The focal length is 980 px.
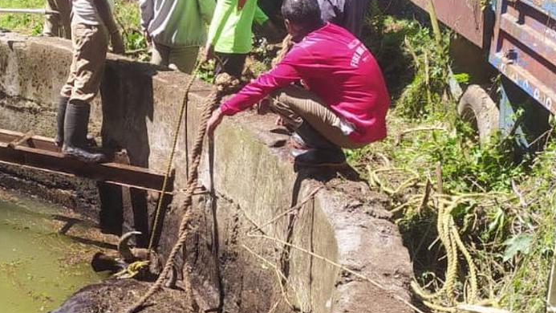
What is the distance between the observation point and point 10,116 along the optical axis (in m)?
8.30

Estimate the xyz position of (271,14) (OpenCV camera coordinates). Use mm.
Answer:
(-67, -1467, 10052)

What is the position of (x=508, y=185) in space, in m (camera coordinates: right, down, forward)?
(1.40, 0.18, 6.04)

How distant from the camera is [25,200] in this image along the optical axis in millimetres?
8114

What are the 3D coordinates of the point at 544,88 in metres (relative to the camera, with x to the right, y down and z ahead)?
(1.57, -0.40, 5.88)

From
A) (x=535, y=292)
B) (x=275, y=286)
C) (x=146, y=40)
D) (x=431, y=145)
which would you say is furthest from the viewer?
(x=146, y=40)

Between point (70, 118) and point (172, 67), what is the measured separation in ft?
2.92

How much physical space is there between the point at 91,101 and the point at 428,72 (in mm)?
2789

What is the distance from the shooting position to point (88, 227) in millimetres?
7731

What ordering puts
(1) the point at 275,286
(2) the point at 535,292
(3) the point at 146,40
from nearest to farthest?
(2) the point at 535,292
(1) the point at 275,286
(3) the point at 146,40

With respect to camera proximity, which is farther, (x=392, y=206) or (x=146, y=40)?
(x=146, y=40)

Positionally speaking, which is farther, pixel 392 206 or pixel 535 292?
pixel 392 206

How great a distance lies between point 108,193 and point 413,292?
3.60 m

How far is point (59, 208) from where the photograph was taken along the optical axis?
26.4 ft

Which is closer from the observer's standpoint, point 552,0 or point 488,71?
point 552,0

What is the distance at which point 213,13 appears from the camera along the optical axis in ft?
24.4

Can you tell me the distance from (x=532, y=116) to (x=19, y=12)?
19.2 feet

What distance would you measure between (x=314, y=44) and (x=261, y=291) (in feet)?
5.25

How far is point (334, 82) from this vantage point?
5.33m

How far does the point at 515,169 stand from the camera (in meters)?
6.22

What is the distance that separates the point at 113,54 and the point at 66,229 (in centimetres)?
144

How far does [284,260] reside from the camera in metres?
5.69

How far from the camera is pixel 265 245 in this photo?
19.6 feet
